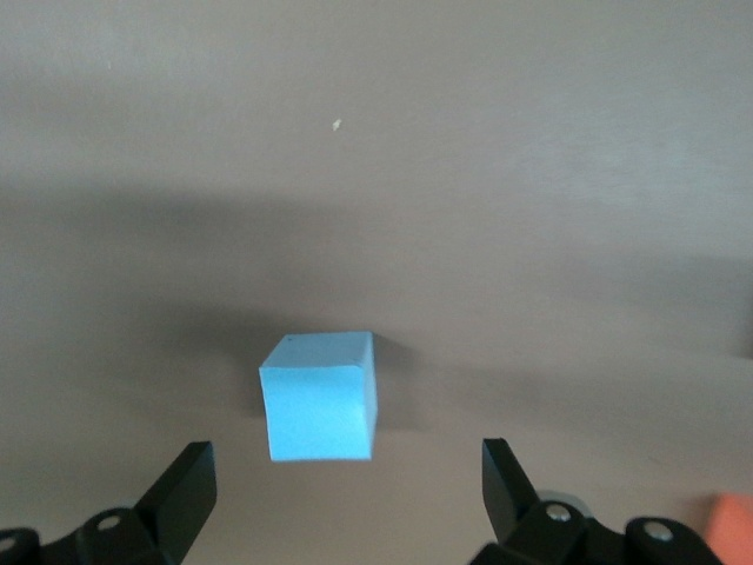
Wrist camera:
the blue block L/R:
left
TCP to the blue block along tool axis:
0.079 meters
